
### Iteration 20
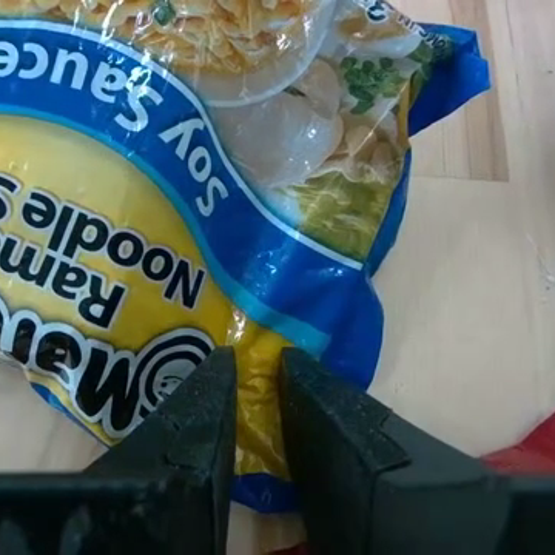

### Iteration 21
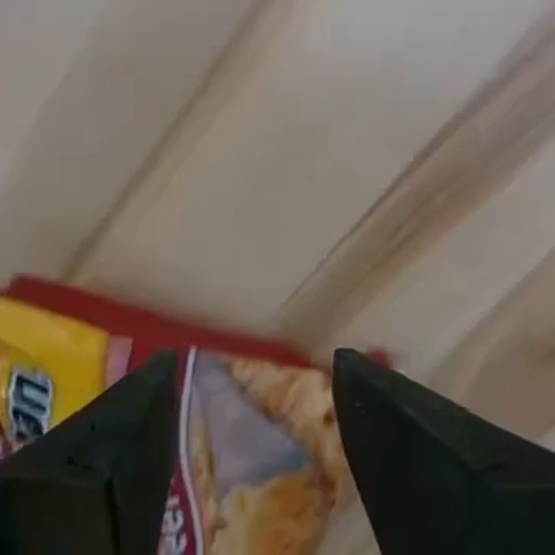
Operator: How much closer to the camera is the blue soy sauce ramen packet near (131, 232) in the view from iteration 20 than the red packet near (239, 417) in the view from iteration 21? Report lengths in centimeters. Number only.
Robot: 4.4
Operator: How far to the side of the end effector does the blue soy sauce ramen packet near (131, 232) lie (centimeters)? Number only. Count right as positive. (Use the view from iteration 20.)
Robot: -2.4
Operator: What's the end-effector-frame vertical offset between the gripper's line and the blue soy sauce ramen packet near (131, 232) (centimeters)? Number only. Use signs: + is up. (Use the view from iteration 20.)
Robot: 3.3
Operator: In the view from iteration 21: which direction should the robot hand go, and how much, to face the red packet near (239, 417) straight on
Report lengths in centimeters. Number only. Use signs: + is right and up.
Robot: [-0.3, -2.3]
